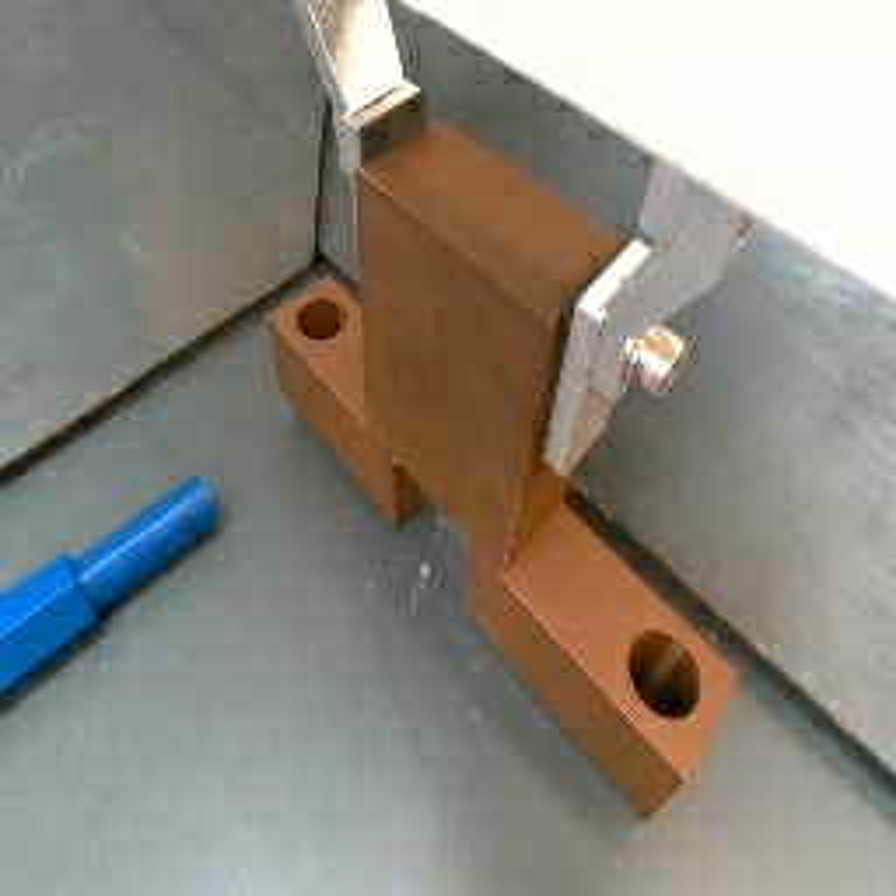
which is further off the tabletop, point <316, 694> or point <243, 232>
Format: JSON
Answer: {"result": "point <243, 232>"}
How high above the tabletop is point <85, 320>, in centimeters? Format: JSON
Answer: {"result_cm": 2.7}
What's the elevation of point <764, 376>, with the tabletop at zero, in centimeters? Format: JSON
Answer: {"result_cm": 5.0}
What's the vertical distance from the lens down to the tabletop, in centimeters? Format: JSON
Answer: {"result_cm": 17.0}
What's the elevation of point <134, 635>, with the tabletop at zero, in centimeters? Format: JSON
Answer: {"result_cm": 0.0}
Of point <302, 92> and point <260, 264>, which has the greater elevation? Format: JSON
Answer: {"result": "point <302, 92>"}
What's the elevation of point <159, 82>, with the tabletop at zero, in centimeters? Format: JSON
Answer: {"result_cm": 7.1}
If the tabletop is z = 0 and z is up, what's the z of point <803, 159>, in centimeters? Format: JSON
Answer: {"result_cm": 14.3}
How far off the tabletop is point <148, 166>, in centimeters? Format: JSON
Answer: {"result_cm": 5.3}
